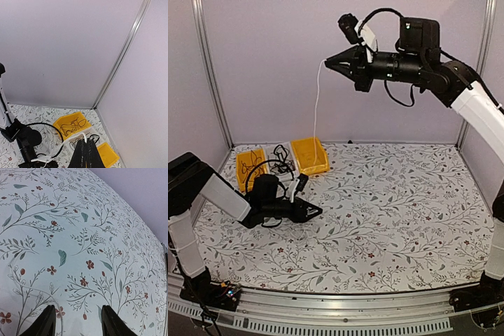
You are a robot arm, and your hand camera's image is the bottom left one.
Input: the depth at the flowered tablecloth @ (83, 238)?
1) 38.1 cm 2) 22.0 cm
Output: 2
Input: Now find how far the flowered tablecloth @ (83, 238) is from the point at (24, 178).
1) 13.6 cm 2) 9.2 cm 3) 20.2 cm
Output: 3
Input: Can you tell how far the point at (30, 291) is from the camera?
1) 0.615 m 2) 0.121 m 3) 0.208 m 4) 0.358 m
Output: 2
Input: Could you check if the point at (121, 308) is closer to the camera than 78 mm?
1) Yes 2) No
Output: 2
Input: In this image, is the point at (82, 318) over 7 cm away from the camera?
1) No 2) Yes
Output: 2
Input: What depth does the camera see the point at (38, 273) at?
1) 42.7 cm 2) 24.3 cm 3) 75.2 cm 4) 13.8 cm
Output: 4
